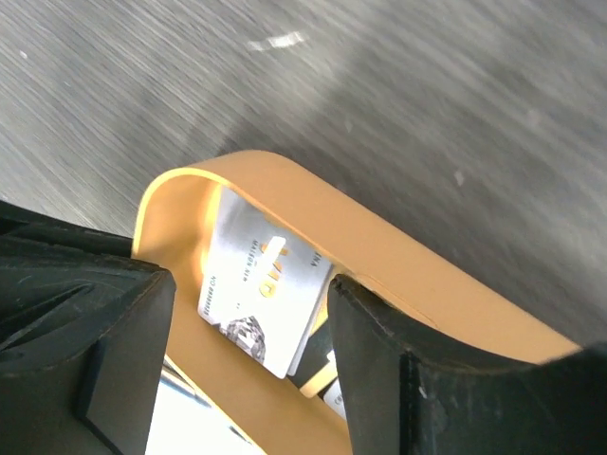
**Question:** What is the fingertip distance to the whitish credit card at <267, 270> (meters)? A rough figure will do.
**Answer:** 0.02 m

